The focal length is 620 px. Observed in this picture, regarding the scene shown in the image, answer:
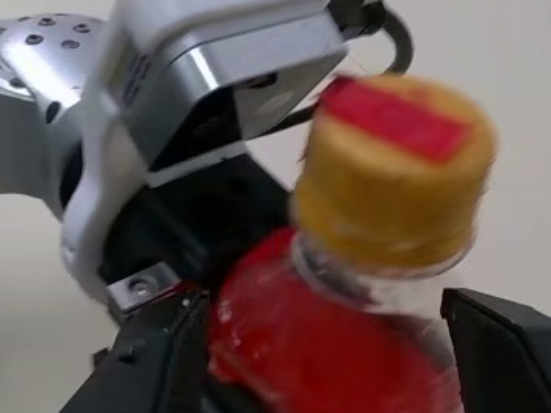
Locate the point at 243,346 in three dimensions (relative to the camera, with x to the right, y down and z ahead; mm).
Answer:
(-6, 29, 125)

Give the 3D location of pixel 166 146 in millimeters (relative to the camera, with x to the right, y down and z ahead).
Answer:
(-23, -13, 131)

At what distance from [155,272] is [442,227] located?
83mm

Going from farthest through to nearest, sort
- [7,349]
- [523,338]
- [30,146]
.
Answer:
[7,349] > [30,146] > [523,338]

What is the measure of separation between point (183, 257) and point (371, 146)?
7.5cm

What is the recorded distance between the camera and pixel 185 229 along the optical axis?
0.151 meters

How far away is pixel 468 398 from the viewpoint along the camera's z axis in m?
0.090

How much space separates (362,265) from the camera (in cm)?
9.5

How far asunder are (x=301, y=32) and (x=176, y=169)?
0.050 metres

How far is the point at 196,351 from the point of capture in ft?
0.285

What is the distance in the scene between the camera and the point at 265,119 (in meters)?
0.148

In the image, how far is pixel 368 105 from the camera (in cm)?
9.8

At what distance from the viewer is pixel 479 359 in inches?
3.41

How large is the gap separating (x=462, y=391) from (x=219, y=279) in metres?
0.069

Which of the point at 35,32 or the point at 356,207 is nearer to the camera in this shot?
the point at 356,207

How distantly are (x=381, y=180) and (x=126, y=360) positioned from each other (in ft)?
0.133

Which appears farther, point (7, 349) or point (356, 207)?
point (7, 349)

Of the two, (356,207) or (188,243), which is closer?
(356,207)

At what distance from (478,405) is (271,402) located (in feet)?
0.154

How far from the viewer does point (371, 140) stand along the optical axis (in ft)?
0.282

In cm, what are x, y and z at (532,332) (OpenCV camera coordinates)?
(3.2, 1.6, 7.7)

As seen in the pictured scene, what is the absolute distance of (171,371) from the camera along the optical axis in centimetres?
7.3

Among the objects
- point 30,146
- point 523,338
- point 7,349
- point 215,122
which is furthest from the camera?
point 7,349
